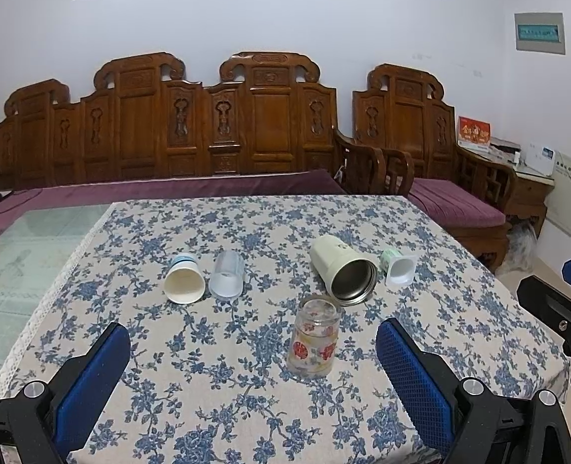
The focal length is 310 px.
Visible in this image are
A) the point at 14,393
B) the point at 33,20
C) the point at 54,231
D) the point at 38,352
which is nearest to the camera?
the point at 14,393

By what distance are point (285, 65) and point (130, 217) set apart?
115.8 cm

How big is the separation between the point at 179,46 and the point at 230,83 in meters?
0.357

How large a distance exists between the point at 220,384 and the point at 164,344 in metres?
0.114

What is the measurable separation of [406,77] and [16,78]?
94.14 inches

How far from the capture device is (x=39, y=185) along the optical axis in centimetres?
138.2

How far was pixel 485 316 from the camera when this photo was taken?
49.6 cm

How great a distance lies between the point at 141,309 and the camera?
47.2 centimetres

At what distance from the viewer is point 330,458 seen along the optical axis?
0.276 metres

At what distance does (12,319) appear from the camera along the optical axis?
0.390 m

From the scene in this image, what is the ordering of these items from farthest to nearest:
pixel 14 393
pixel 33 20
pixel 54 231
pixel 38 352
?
pixel 33 20 > pixel 54 231 > pixel 38 352 > pixel 14 393

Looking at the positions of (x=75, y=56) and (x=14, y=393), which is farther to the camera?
(x=75, y=56)

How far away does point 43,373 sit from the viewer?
31.2 cm

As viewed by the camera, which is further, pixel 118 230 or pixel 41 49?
pixel 41 49

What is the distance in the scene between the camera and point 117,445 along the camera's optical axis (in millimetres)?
253

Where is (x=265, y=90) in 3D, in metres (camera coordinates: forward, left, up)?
(1.483, 0.092, 0.736)

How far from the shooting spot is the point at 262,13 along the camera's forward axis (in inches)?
52.60

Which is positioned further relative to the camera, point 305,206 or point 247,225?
point 305,206

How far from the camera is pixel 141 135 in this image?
1435 mm

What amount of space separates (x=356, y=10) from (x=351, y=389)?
5.933 ft

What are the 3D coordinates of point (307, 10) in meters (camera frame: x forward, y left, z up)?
(1.358, -0.154, 1.201)

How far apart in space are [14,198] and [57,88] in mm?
682

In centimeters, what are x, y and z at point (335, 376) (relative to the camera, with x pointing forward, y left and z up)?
(38.7, -7.2, -19.8)
